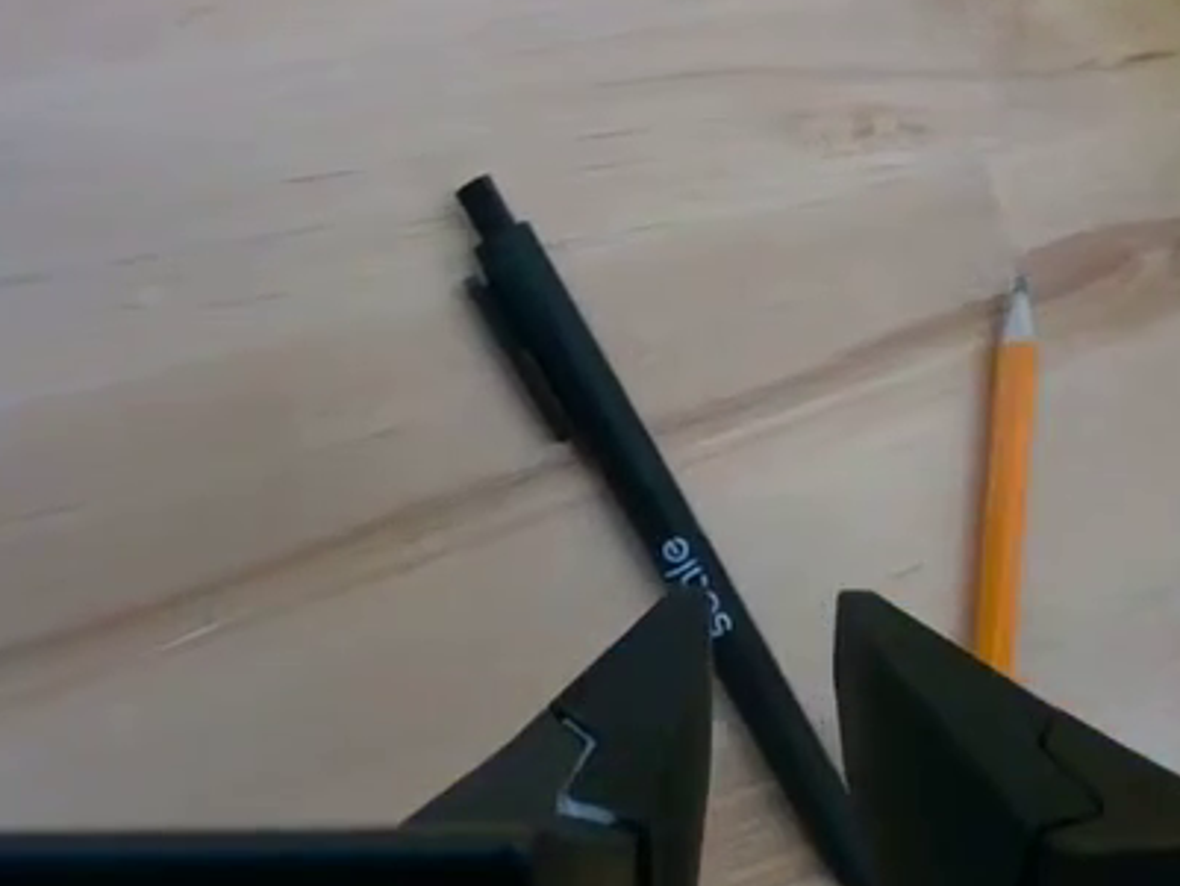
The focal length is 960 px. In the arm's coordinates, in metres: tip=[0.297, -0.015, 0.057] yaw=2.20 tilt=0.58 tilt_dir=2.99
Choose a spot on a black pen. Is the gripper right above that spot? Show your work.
Black pen: at (622, 454)
Going straight down, the gripper lands at: (610, 594)
Error right in the picture ~ 0.000 m
Error up in the picture ~ 0.024 m
Picture right, in the arm's axes = (cos(yaw), sin(yaw)) = (cos(2.20), sin(2.20)) = (-0.589, 0.808)
Picture up, in the arm's axes = (-sin(yaw), cos(yaw)) = (-0.808, -0.589)
Move = error right * picture right + error up * picture up = 0.000 * (-0.589, 0.808) + 0.024 * (-0.808, -0.589) = (-0.019, -0.014) m
Target = tip + move = (0.297, -0.015) + (-0.019, -0.014) = (0.278, -0.029) m
Length of the move = sqrt((-0.019)**2 + (-0.014)**2) = 0.024 m
Lined up (within 0.02 m)? 0.024 >= 0.02, so no
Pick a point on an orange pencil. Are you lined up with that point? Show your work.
Orange pencil: at (1004, 484)
Going straight down, the gripper lands at: (610, 594)
Error right in the picture ~ 0.079 m
Error up in the picture ~ 0.020 m
Picture right, in the arm's axes = (cos(yaw), sin(yaw)) = (cos(2.20), sin(2.20)) = (-0.589, 0.808)
Picture up, in the arm's axes = (-sin(yaw), cos(yaw)) = (-0.808, -0.589)
Move = error right * picture right + error up * picture up = 0.079 * (-0.589, 0.808) + 0.020 * (-0.808, -0.589) = (-0.063, 0.052) m
Target = tip + move = (0.297, -0.015) + (-0.063, 0.052) = (0.234, 0.037) m
Length of the move = sqrt((-0.063)**2 + 0.052**2) = 0.082 m
Lined up (within 0.02 m)? 0.082 >= 0.02, so no
